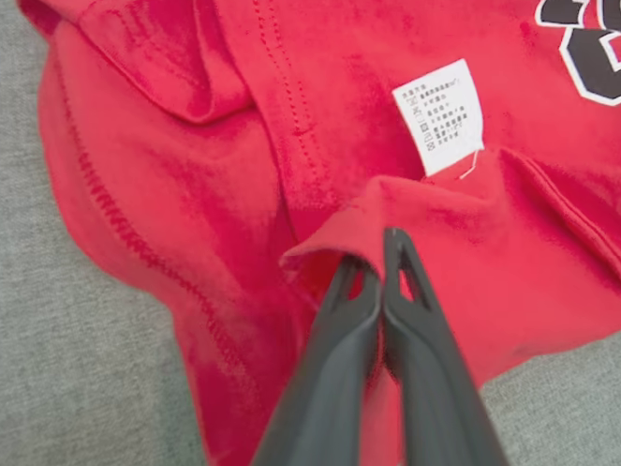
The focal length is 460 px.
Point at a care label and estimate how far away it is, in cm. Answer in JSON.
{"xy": [440, 116], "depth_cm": 15.4}
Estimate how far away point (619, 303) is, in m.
0.193
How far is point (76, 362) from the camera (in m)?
0.122
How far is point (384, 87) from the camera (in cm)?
16.4
